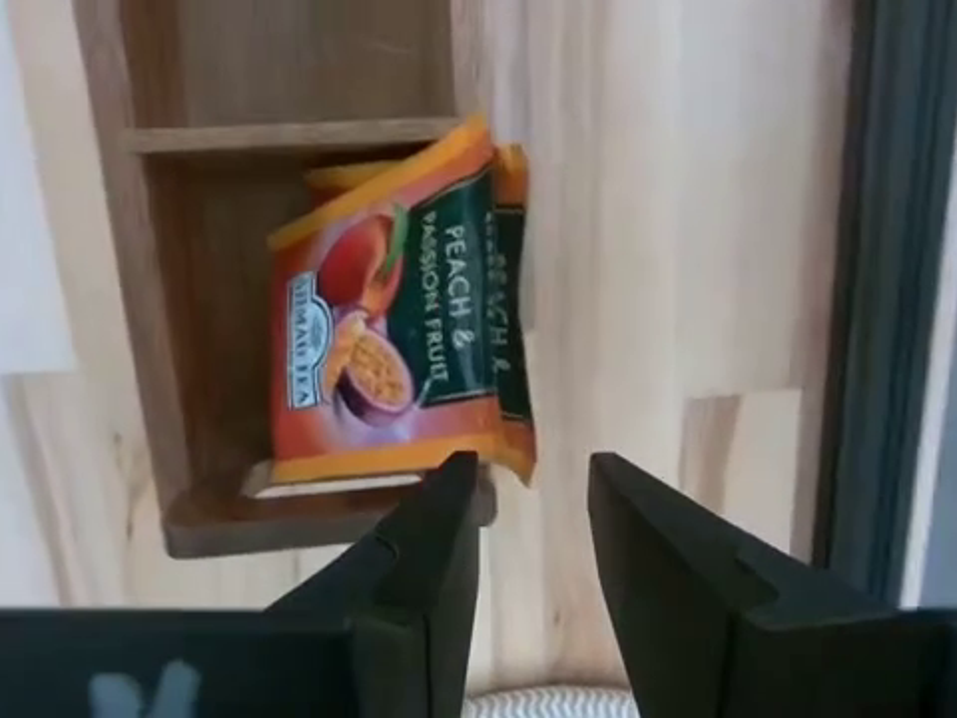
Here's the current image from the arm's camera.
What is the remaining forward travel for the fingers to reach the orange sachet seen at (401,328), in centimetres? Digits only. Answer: 3.0
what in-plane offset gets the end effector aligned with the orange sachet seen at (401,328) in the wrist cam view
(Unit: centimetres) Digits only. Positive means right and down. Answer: [-2.5, -1.6]
